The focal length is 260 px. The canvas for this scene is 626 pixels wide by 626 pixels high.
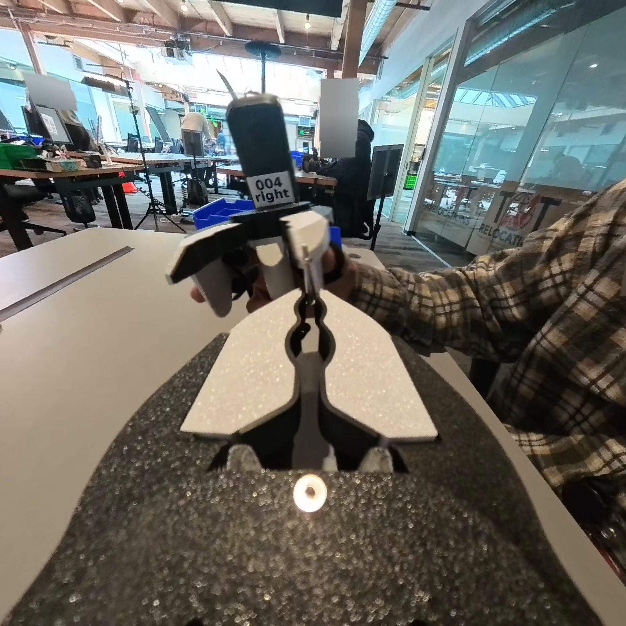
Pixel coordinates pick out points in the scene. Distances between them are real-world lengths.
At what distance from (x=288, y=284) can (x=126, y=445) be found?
0.15 meters

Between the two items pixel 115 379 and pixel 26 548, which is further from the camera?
pixel 115 379

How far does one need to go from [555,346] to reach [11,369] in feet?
1.91

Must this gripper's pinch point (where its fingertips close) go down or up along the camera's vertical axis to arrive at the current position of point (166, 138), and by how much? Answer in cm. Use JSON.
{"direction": "up", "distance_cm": 252.5}

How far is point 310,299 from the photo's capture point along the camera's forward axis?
131 millimetres

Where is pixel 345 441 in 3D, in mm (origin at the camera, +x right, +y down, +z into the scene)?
(9, 35, 72)

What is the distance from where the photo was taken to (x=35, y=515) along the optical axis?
167 millimetres

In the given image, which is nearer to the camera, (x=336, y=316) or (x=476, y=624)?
(x=476, y=624)

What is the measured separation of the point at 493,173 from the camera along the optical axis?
2585 millimetres

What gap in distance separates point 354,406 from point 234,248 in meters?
0.15

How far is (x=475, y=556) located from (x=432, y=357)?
0.32 m

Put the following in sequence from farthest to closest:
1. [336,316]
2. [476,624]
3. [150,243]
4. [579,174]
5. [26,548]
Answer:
[579,174]
[150,243]
[26,548]
[336,316]
[476,624]

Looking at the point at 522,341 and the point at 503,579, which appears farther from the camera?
the point at 522,341

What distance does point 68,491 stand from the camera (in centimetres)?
18.0

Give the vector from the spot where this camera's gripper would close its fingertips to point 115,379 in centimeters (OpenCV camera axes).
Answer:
(-20.0, 7.7, 12.4)

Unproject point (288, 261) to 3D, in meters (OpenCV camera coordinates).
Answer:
(-0.019, -0.039, 0.200)

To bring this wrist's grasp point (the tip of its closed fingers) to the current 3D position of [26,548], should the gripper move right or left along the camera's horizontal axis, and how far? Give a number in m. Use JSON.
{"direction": "left", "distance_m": 0.167}

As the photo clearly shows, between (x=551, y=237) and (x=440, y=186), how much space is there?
379.5 cm

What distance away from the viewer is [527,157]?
7.237 ft

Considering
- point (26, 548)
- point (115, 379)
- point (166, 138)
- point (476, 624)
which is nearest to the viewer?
point (476, 624)

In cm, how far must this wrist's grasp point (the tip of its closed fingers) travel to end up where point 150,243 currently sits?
64.5

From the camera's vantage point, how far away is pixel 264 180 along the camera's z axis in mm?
235

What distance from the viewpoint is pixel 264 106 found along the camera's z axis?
0.20m

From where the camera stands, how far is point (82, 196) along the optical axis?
8.929ft

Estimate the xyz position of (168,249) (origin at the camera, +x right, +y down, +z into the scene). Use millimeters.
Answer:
(-335, -148, 610)

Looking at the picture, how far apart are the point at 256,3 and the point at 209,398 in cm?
464.9

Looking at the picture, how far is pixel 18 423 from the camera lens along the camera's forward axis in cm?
21.9
